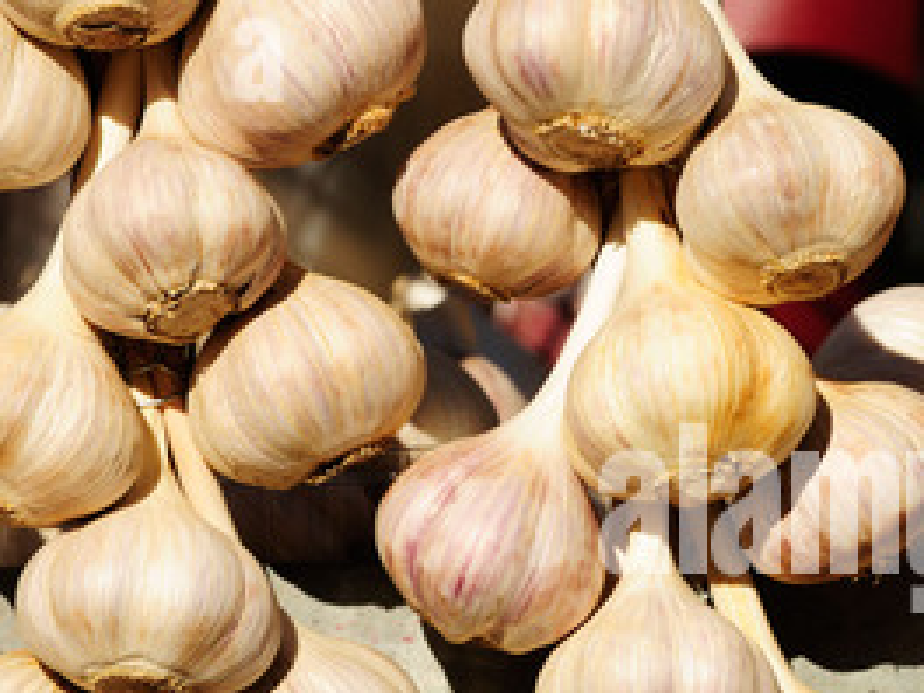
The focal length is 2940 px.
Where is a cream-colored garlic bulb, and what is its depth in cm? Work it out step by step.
Pixel: (505, 516)
Edges: (453, 642), (614, 243)
Apparent size = √((614 − 453)² + (642 − 243)²) = 430 px
Real size ≈ 9.6 cm
Distance = focal length × real size / apparent size = 2940 × 9.6 / 430 = 65.6 cm
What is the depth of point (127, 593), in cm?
63.4
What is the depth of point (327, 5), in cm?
65.3
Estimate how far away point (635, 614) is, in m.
0.655
